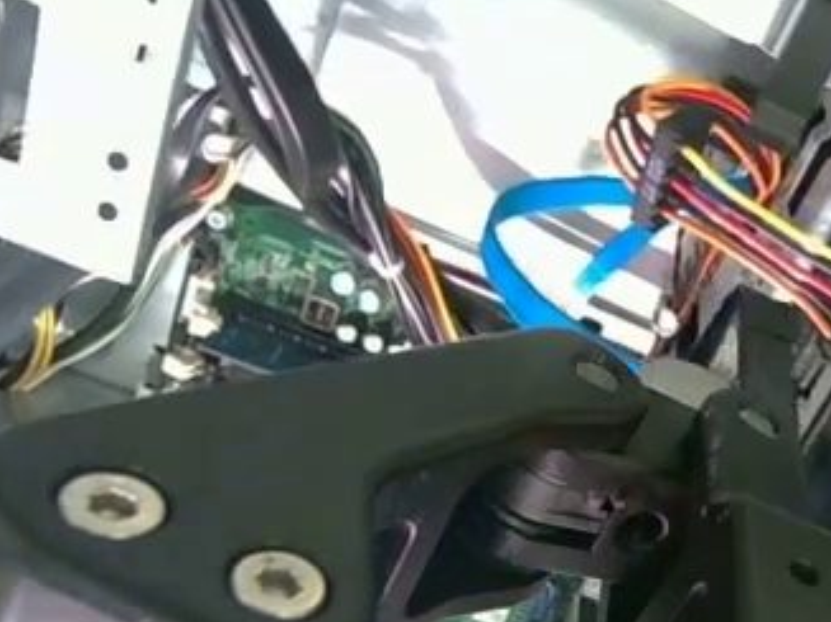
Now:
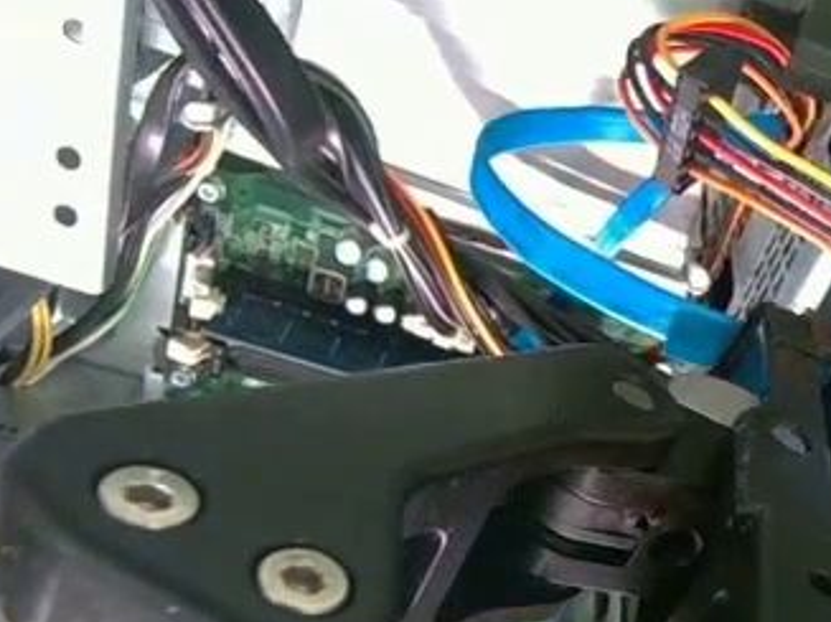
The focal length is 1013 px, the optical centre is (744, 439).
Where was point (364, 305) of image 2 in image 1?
[354, 334]
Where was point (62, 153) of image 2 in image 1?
[112, 157]
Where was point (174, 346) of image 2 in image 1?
[169, 362]
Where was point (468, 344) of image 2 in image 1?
hidden
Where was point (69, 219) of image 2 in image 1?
[111, 215]
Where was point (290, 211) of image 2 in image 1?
[293, 242]
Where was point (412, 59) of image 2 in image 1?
[418, 111]
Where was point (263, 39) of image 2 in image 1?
[293, 76]
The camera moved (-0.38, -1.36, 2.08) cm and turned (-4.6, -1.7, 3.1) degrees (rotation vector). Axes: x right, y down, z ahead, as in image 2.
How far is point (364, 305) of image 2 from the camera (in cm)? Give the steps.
Match in image 1: (354, 334)
Lens distortion: small
Corrected for the turn = (354, 334) rotated by (4.6, 1.7, -3.1) degrees = (377, 273)
Disparity in y = 273 - 305 = -32 px
Pixels from centre = 273 - 439 = -166 px
Depth = (focal length * move down - pixels from centre * move ahead) / disparity = (1013 * (-1.36) - (-166) * 2.08) / (-32) = (-1377.68 - (-345.28)) / (-32) = -1032.4 / (-32) = 32.3 cm
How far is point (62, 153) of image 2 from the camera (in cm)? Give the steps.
Match in image 1: (112, 157)
Lens distortion: too large to triangulate
Depth ~ 15.2 cm
